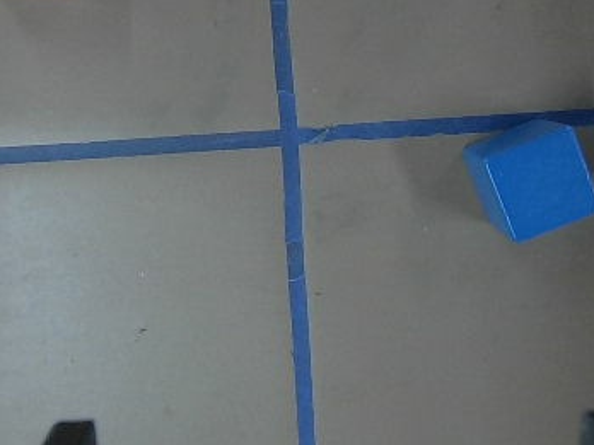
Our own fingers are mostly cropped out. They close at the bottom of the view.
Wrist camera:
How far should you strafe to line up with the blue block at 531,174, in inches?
It's 4.7 inches to the right.

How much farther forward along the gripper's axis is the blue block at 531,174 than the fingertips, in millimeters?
253 millimeters.

